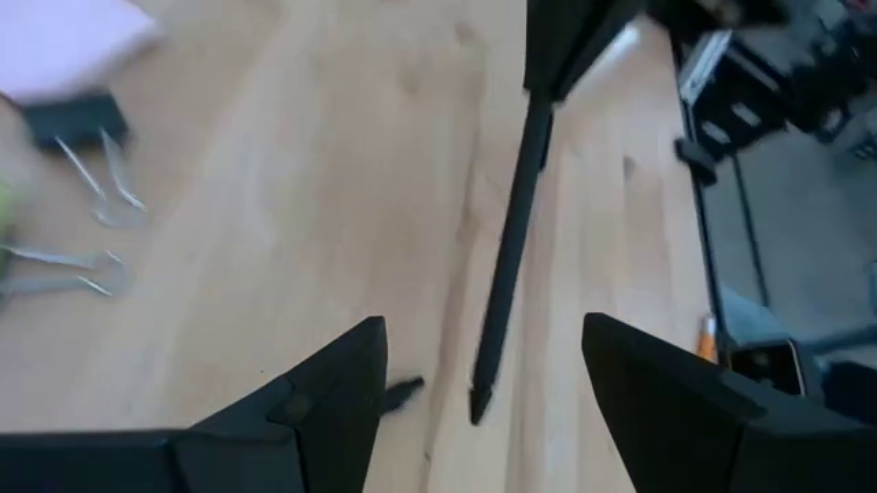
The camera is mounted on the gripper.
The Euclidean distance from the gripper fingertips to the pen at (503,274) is 60 mm.
